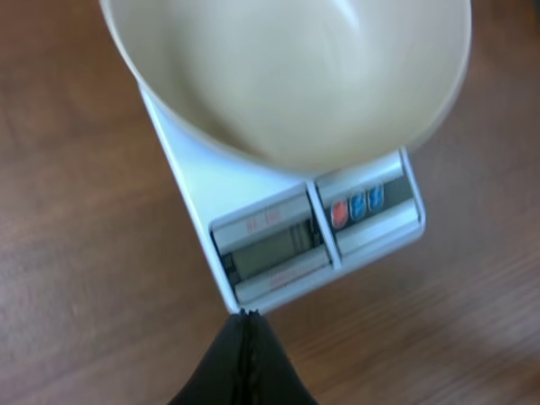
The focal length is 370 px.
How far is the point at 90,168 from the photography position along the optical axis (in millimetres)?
223

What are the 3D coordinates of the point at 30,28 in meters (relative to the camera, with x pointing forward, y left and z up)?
(0.222, 0.152, 0.110)

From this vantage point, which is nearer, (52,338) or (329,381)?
(52,338)

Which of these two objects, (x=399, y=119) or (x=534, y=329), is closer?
(x=399, y=119)

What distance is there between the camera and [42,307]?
0.683ft

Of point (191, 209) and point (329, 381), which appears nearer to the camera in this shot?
point (191, 209)

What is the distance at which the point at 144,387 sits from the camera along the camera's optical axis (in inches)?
8.60

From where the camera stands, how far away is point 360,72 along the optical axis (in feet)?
0.740

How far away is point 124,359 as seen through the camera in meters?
0.217

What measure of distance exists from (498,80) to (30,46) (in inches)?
13.94

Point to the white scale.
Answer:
(318,230)

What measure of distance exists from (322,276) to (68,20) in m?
0.233

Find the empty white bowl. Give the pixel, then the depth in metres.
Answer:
(284,68), 0.220 metres

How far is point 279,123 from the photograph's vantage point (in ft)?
0.709

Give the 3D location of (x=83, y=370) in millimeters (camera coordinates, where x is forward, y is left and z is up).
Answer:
(211, 111, -101)

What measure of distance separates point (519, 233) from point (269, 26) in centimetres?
25.4

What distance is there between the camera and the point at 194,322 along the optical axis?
9.05 inches

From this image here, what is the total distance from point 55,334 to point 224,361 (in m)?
0.191

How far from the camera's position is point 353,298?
0.260 metres
